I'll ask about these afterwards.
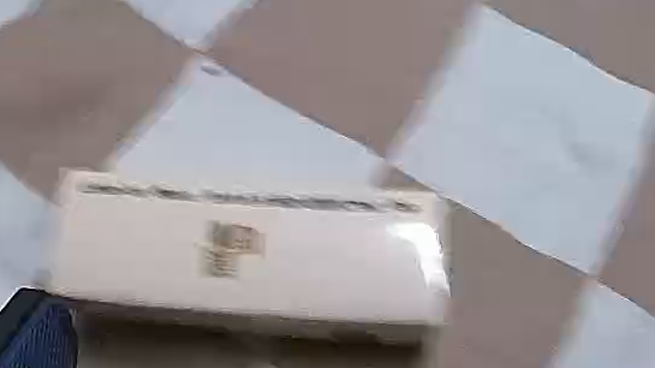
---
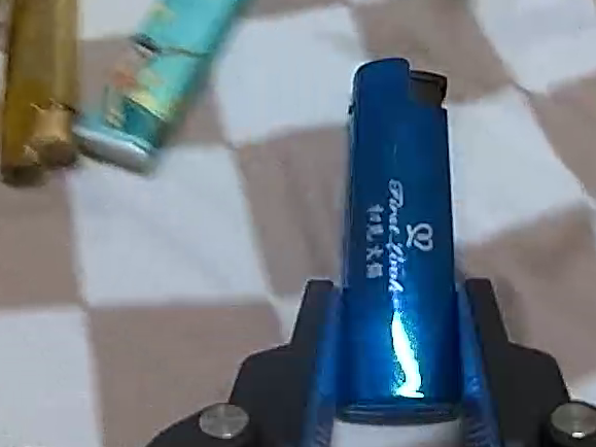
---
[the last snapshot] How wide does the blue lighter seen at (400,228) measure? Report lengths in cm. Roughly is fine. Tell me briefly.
Somewhere near 2 centimetres.

